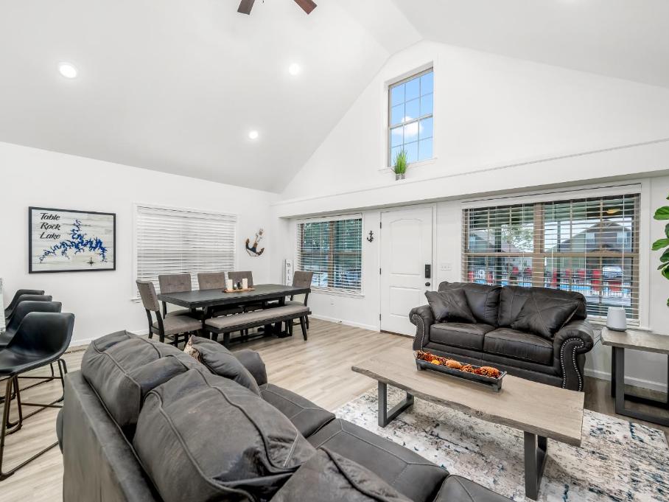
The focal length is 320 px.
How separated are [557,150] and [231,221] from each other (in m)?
5.24

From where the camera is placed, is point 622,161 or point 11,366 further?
point 622,161

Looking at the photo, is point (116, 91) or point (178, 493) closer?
point (178, 493)

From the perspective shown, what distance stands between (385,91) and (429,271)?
310 centimetres

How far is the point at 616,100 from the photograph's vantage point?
3.31 meters

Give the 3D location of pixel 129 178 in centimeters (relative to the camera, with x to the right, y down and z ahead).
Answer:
(-318, -113, 484)

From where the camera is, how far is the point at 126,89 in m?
3.79

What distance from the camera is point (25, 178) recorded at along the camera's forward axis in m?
3.97

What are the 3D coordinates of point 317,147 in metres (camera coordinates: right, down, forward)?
(-0.34, -2.02, 6.16)

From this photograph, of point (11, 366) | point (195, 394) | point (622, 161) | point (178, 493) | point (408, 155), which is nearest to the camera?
point (178, 493)

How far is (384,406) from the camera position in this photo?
239cm

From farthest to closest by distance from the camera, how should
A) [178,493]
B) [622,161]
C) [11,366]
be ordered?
[622,161]
[11,366]
[178,493]

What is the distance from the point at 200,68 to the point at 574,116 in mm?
4447

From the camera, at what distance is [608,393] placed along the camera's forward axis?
3.06 meters

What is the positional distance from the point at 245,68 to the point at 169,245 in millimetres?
3039

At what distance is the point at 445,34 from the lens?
13.6 feet

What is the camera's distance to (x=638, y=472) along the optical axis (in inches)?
77.5

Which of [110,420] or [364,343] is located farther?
[364,343]

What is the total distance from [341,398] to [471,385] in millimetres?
1166

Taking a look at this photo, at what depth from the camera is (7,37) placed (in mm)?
2972

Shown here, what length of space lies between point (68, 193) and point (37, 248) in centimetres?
83

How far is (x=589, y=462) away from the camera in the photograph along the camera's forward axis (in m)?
2.06

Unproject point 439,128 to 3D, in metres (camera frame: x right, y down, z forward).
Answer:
(1.51, -1.76, 4.56)
